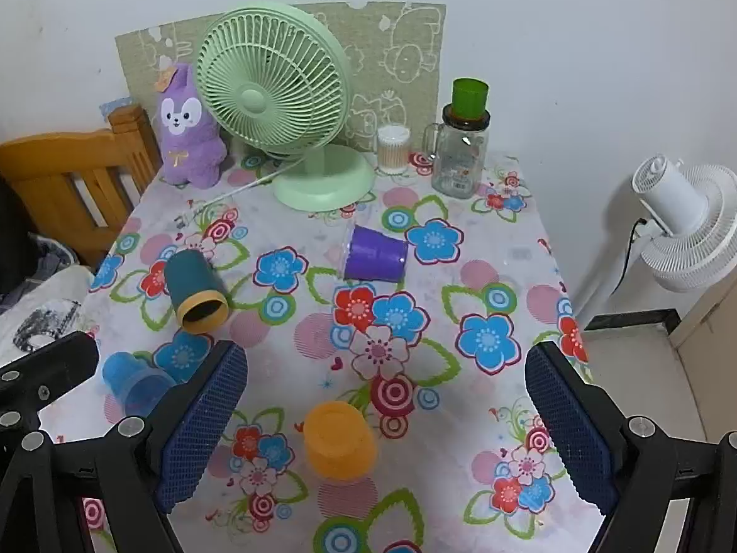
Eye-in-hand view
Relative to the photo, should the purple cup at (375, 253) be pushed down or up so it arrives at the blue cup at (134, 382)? Down.
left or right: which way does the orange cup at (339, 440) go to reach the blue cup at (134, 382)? Left.
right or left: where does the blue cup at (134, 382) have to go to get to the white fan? Right.
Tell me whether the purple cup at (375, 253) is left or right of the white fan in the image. Left.
